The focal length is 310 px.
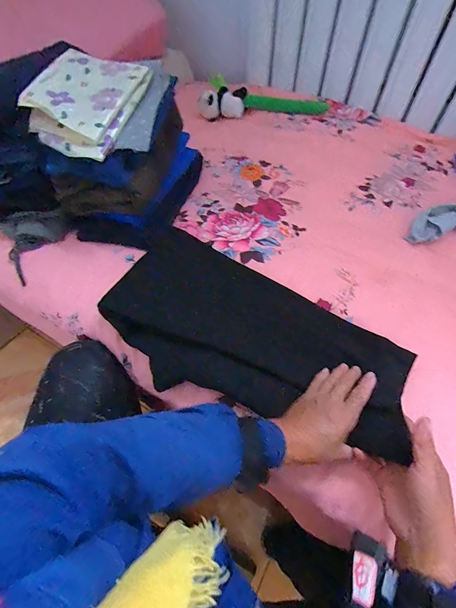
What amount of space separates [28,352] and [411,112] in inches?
51.66

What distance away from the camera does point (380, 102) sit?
2.803 ft

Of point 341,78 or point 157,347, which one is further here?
point 341,78

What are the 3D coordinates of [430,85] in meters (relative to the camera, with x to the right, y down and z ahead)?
(0.506, -0.545, 0.786)

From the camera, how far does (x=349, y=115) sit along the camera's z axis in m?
0.866

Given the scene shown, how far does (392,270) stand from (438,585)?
1.459ft

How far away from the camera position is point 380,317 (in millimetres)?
528

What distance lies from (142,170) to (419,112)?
755 millimetres

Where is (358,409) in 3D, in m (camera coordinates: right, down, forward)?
(0.162, 0.132, 0.391)

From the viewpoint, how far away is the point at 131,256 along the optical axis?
60.9 centimetres

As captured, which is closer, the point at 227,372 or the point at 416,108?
the point at 227,372

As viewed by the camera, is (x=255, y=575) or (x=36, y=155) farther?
(x=255, y=575)

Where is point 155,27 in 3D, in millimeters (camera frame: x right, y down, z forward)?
(-211, -803, 913)

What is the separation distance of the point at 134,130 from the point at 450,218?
2.018 feet

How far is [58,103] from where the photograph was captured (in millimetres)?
501

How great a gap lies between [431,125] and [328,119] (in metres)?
0.270

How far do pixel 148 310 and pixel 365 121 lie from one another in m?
0.795

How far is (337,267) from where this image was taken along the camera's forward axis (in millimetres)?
585

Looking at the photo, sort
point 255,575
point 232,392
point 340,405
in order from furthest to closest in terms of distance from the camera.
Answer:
point 255,575 → point 232,392 → point 340,405

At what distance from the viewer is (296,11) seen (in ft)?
2.683

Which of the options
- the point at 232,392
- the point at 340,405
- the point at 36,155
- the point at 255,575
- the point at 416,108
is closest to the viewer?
the point at 340,405

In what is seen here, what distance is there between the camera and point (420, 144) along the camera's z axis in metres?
0.806

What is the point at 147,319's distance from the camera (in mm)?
519
